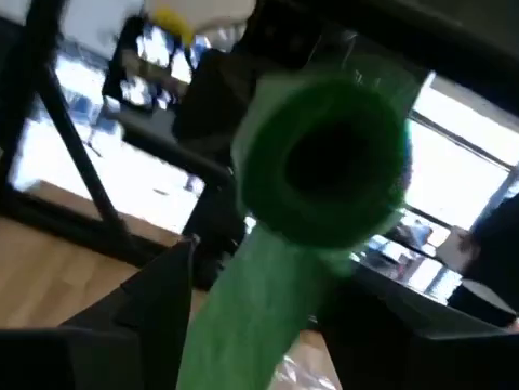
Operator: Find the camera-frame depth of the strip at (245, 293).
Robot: 3.7 inches
